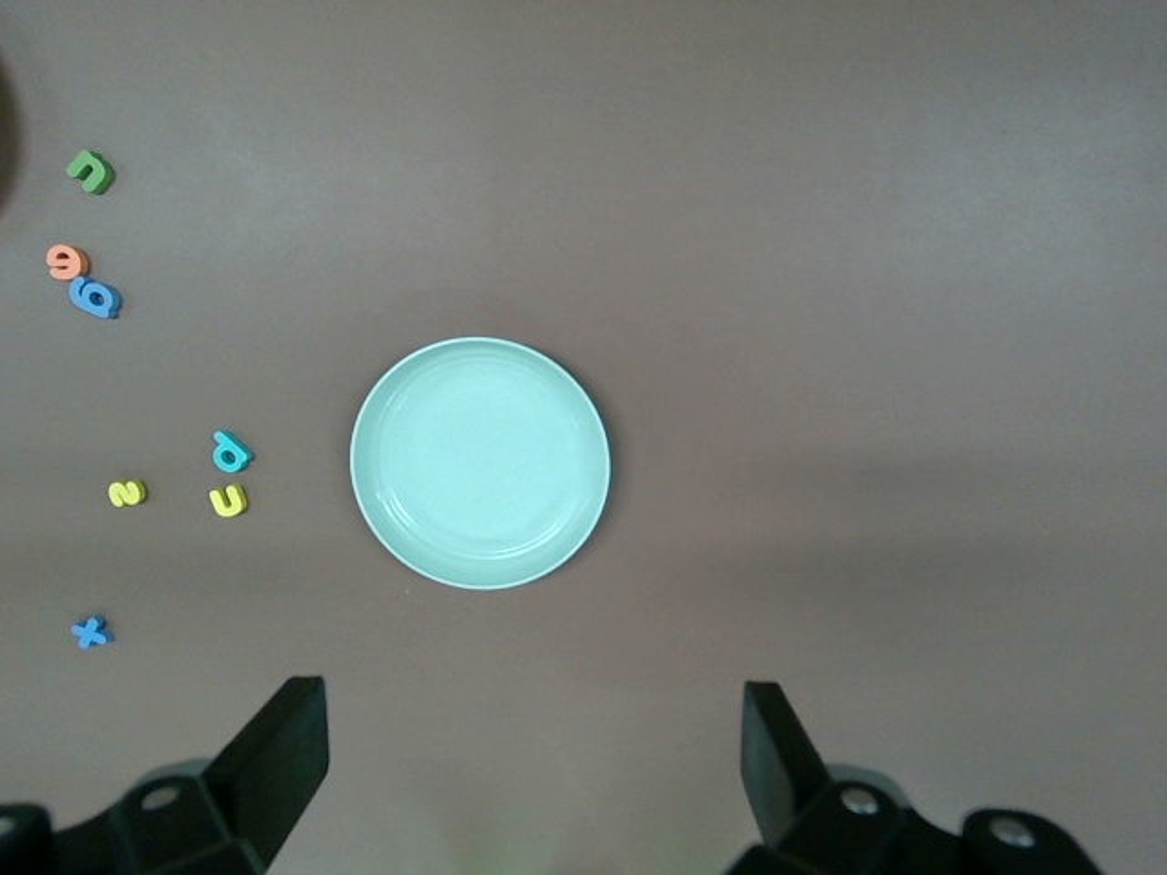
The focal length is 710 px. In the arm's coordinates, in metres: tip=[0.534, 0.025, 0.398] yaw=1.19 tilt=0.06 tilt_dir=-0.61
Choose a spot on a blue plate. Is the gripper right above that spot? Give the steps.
Blue plate: at (480, 463)
Going straight down, the gripper lands at: (575, 430)
Offset right in the image ~ -0.076 m
Offset up in the image ~ -0.027 m
Image right, in the arm's axes = (cos(yaw), sin(yaw)) = (cos(1.19), sin(1.19)) = (0.372, 0.928)
Image up, in the arm's axes = (-sin(yaw), cos(yaw)) = (-0.928, 0.372)
Move = offset right * image right + offset up * image up = -0.076 * (0.372, 0.928) + (-0.027) * (-0.928, 0.372) = (-0.003, -0.081) m
New position = tip + move = (0.534, 0.025) + (-0.003, -0.081) = (0.531, -0.056) m
Distance to move = sqrt((-0.003)**2 + (-0.081)**2) = 0.081 m
Lined up (within 0.02 m)? 0.081 >= 0.02, so no
